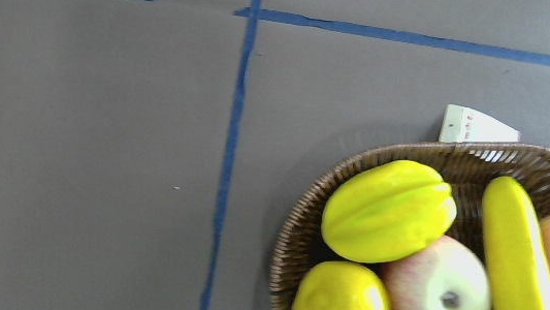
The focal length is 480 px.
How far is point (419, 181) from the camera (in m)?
0.37
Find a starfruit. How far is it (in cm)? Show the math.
Location: (394, 208)
Opposite edges: (323, 236), (450, 189)
Apparent span = √((450 - 323)² + (236 - 189)²) = 135 px
True span ≈ 10.3 cm
Distance = focal length · true span / apparent span = 480 · 10.3 / 135 = 36.6 cm
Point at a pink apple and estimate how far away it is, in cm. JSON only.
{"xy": [438, 287], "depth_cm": 34.6}
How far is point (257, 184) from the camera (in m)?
0.43
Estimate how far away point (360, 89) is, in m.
0.44
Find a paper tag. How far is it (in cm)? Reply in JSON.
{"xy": [465, 123], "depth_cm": 43.1}
